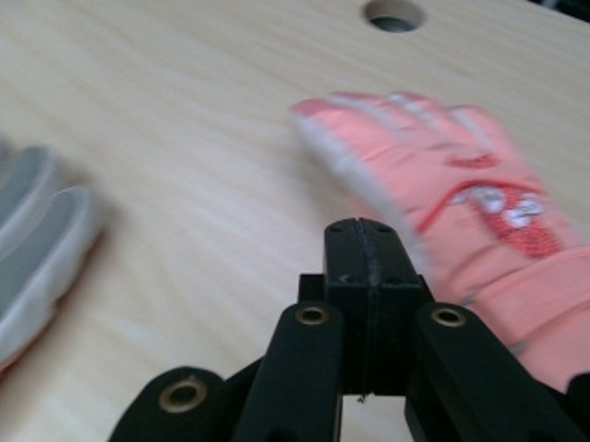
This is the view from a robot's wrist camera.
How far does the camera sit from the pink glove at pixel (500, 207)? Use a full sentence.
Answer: The camera is separated from the pink glove at pixel (500, 207) by 16.2 cm.
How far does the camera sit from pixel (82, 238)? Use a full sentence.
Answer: The camera is separated from pixel (82, 238) by 19.0 cm.
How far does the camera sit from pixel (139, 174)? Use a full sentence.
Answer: The camera is separated from pixel (139, 174) by 23.5 cm.
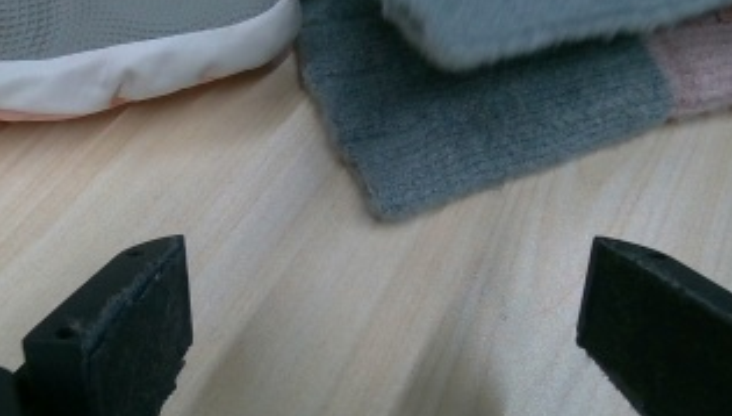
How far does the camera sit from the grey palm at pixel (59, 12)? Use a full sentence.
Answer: The camera is separated from the grey palm at pixel (59, 12) by 12.5 cm.
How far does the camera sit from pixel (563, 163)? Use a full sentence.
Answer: The camera is separated from pixel (563, 163) by 15.5 cm.
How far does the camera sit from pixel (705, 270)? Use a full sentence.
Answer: The camera is separated from pixel (705, 270) by 14.4 cm.
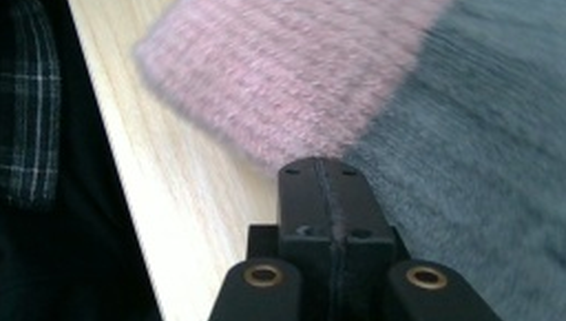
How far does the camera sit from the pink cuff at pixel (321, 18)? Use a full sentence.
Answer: The camera is separated from the pink cuff at pixel (321, 18) by 15.0 cm.
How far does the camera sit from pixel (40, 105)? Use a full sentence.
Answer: The camera is separated from pixel (40, 105) by 23.2 cm.
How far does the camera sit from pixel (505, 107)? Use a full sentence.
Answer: The camera is separated from pixel (505, 107) by 13.1 cm.
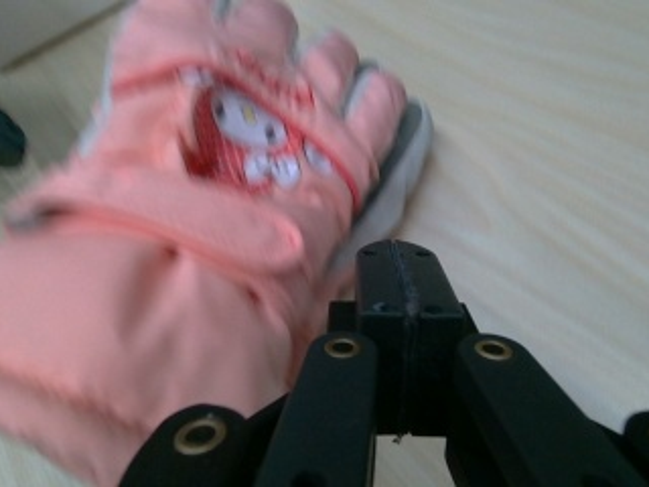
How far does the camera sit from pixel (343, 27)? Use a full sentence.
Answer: The camera is separated from pixel (343, 27) by 29.2 cm.
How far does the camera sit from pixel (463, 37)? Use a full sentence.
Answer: The camera is separated from pixel (463, 37) by 26.6 cm.
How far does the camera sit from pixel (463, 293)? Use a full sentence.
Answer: The camera is separated from pixel (463, 293) by 18.2 cm.
